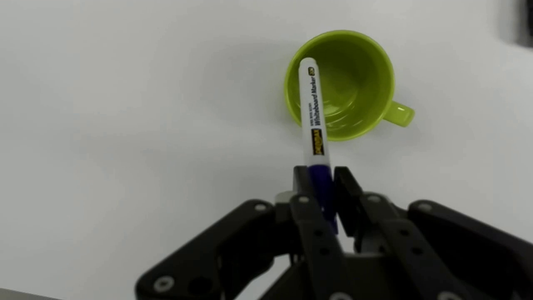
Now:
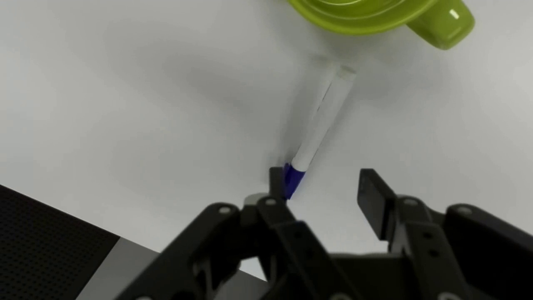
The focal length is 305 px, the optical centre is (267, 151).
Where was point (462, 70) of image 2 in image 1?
[427, 126]
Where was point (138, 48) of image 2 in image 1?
[209, 177]
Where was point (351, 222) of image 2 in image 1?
hidden
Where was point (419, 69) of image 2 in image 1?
[398, 134]
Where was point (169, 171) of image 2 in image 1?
hidden
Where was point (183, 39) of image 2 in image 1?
[238, 162]
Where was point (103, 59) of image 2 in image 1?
[187, 190]
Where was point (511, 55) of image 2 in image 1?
[453, 108]
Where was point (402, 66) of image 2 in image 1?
[386, 135]
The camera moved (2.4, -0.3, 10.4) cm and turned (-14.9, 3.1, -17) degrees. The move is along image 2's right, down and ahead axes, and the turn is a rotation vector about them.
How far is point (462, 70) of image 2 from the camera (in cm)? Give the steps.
Same point in image 1: (427, 126)
Lens distortion: small
Without the rotation = (427, 126) rotated by (14.9, -3.1, 17) degrees = (424, 93)
Shift in x = 424 - 462 = -38 px
Pixels from centre = 424 - 267 = 157 px
Depth = (focal length * move right - pixels from centre * move ahead) / shift = (305 * 2.4 - 157 * 10.4) / (-38) = (732 - 1632.8) / (-38) = -900.8 / (-38) = 23.7 cm
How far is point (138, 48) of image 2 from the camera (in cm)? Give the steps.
Same point in image 1: (209, 177)
Lens distortion: small
Without the rotation = (209, 177) rotated by (14.9, -3.1, 17) degrees = (197, 77)
Shift in x = 197 - 138 = 59 px
Pixels from centre = 197 - 267 = -70 px
Depth = (focal length * move right - pixels from centre * move ahead) / shift = (305 * 2.4 - (-70) * 10.4) / 59 = (732 - (-728)) / 59 = 1460 / 59 = 24.7 cm
